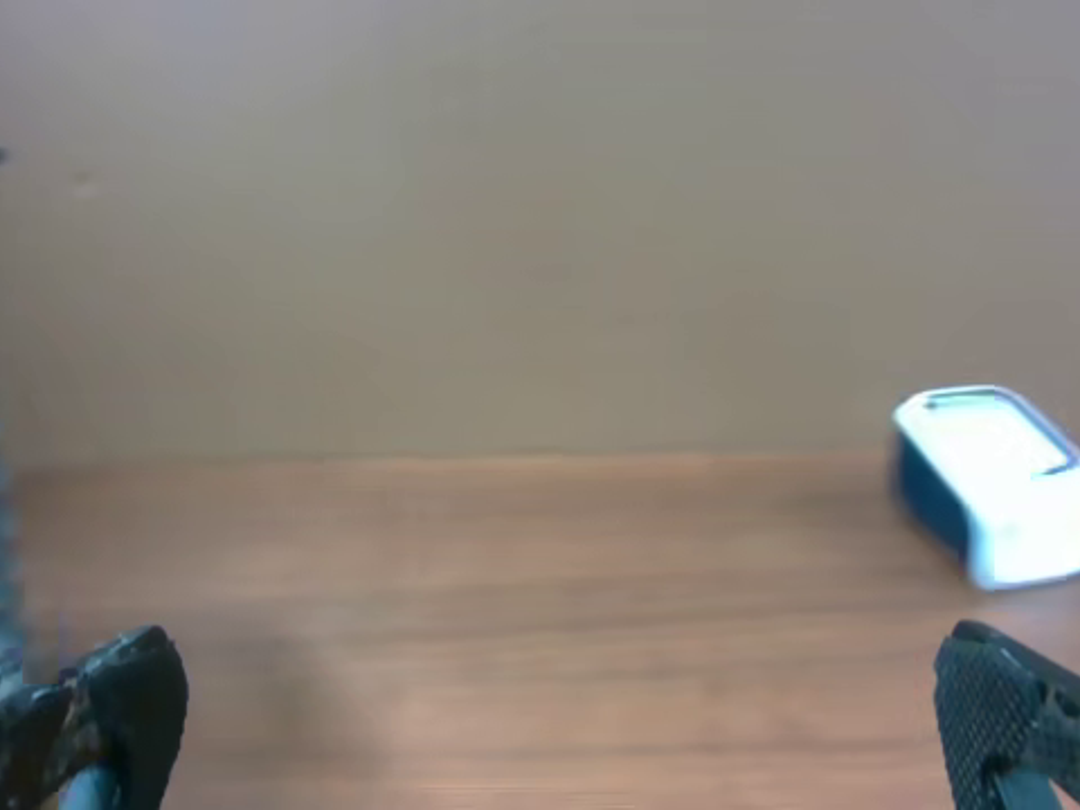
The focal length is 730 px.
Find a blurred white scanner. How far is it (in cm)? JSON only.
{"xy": [1004, 482], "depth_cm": 44.7}
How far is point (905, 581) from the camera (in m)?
0.461
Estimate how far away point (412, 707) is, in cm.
37.7
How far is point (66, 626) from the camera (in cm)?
44.5
